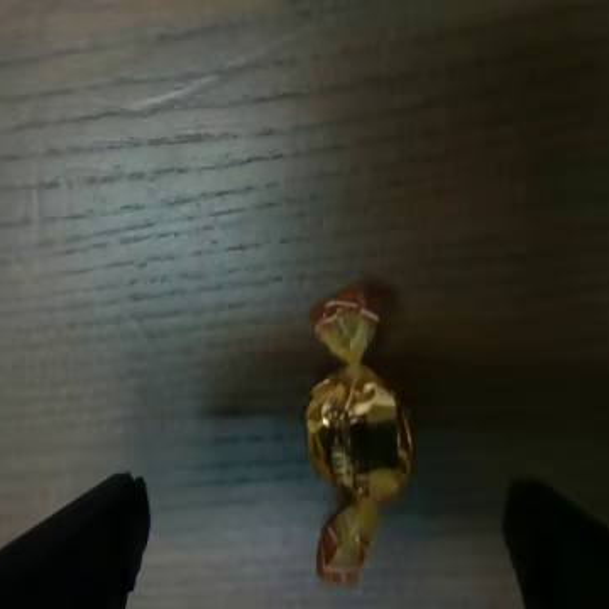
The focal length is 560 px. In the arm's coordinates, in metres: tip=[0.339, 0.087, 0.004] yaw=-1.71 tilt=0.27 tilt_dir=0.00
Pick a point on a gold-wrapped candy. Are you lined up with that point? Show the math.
Gold-wrapped candy: at (357, 416)
Spot straight below the gripper: (336, 469)
Error right in the image ≈ 0.004 m
Error up in the image ≈ 0.010 m
Image right, in the arm's axes = (cos(yaw), sin(yaw)) = (cos(-1.71), sin(-1.71)) = (-0.139, -0.990)
Image up, in the arm's axes = (-sin(yaw), cos(yaw)) = (0.990, -0.139)
Move = error right × image right + error up × image up = 0.004 × (-0.139, -0.990) + 0.010 × (0.990, -0.139) = (0.009, -0.005) m
New position = tip + move = (0.339, 0.087) + (0.009, -0.005) = (0.348, 0.082) m
Distance to move = √(0.009² + (-0.005)²) = 0.010 m
Lined up (within 0.02 m)? 0.010 < 0.02, so yes
